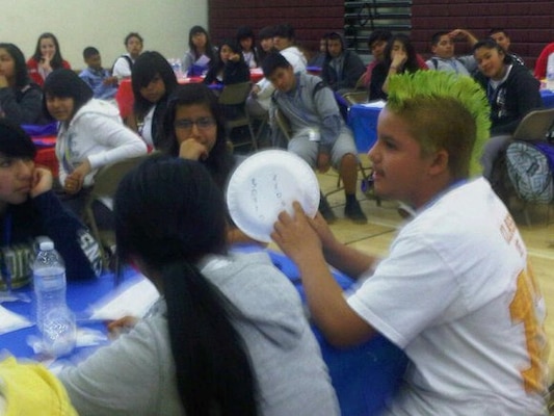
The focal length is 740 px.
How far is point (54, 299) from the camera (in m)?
1.64
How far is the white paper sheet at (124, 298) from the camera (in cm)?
168.6
